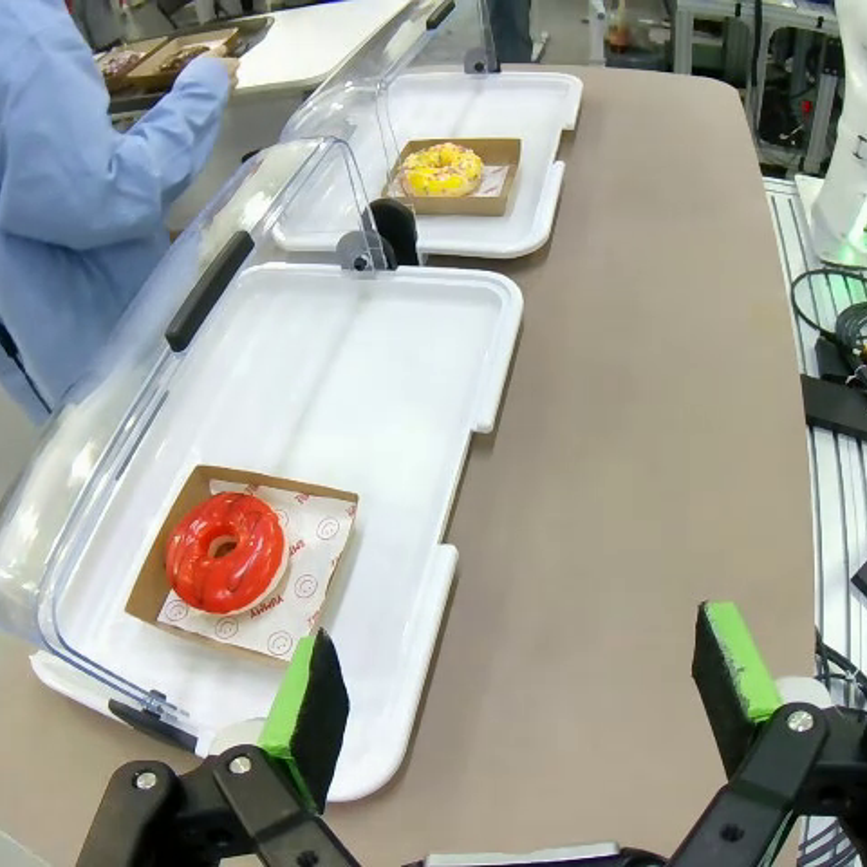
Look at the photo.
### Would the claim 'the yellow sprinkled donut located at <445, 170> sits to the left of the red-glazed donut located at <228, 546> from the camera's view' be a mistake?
yes

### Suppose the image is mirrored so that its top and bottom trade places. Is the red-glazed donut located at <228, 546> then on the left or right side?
left

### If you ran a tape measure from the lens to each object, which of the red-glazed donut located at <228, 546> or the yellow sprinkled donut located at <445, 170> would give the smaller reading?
the red-glazed donut

